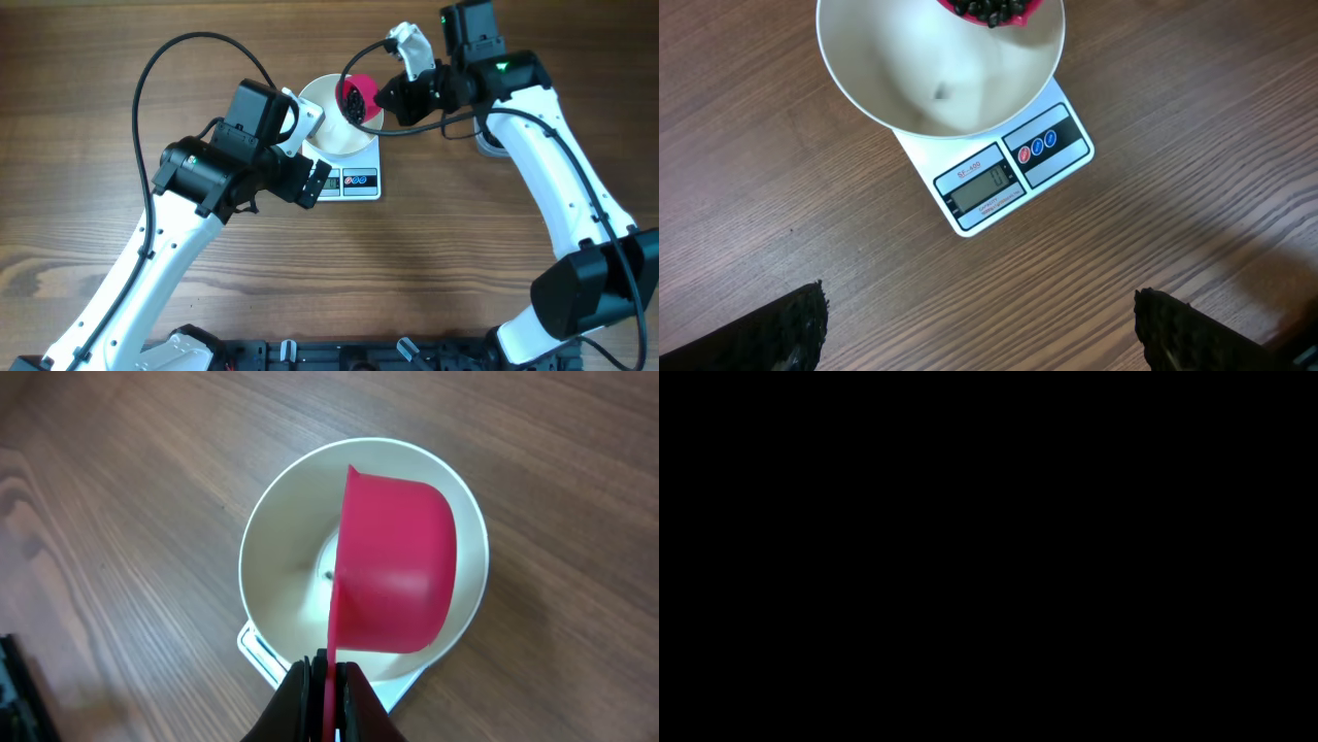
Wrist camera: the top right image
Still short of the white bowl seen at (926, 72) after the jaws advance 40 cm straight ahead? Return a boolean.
false
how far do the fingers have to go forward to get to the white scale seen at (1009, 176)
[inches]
The forward offset of the white scale seen at (1009, 176) from the gripper's fingertips along the gripper's axis is 8.2 in.
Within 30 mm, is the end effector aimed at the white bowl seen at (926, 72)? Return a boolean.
false
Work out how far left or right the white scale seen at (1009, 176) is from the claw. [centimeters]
Taken left-right from the claw, the white scale seen at (1009, 176) is located 1.9 cm to the right.
